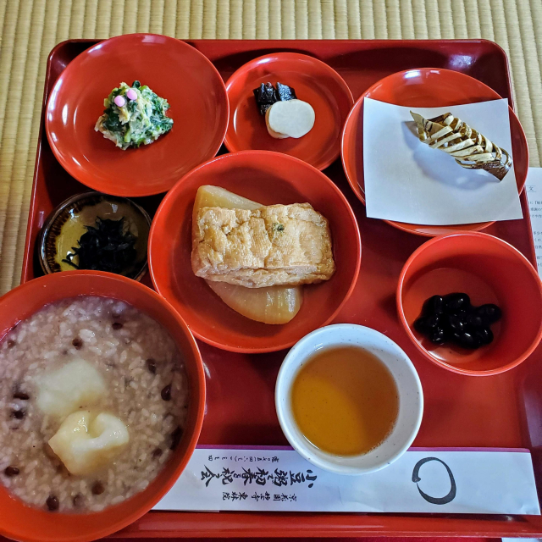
Q1. Say the depth of the paper with japanese text located at (365, 490).
A1. 35 centimetres

Q2. Estimate depth: the red bowl with fried tofu located at (251, 301).
A2. 38 centimetres

Q3. Please report the distance between the lens and the black small bowl located at (86, 216).
A3. 40 centimetres

Q4. Range to the white teacup located at (401, 383)?
A4. 35 centimetres

Q5. Give me the depth of the surface at (135, 15).
A5. 50 centimetres

